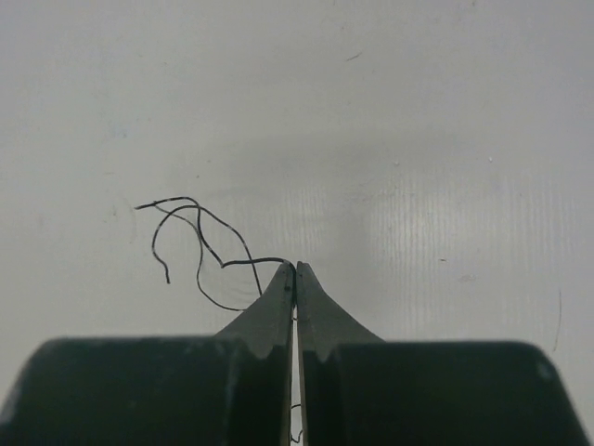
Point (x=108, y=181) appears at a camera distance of 33 centimetres.
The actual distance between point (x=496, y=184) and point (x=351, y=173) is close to 11 centimetres.
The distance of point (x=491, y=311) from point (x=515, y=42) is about 20 centimetres.
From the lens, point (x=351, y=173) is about 29 centimetres away.
